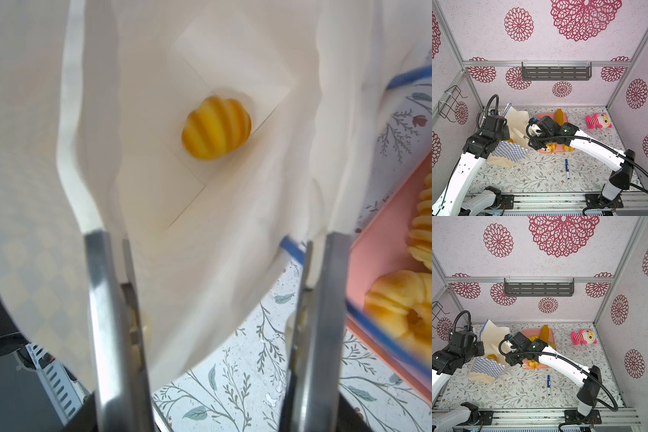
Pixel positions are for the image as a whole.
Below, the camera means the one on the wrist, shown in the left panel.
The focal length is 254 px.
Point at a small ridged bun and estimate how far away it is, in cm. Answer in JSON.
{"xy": [216, 127], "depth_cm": 24.9}
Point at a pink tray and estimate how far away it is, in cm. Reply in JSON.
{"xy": [387, 242], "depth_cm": 29.3}
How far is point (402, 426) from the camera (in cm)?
26.4
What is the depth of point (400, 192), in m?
0.297
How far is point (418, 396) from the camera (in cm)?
26.4
